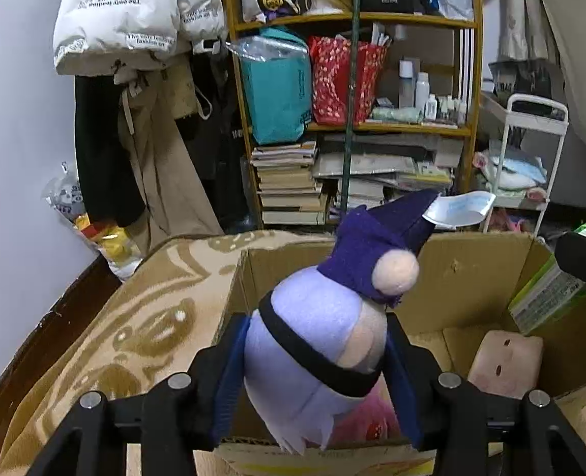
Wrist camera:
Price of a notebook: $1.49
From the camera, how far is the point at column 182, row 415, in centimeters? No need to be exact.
7
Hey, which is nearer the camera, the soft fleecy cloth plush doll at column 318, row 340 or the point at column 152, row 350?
soft fleecy cloth plush doll at column 318, row 340
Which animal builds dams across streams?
The beaver
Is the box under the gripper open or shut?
Open at the top
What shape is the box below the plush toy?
The box is rectangular.
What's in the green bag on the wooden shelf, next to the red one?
That bag is teal blue; its contents aren't visible.
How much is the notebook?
$1.49
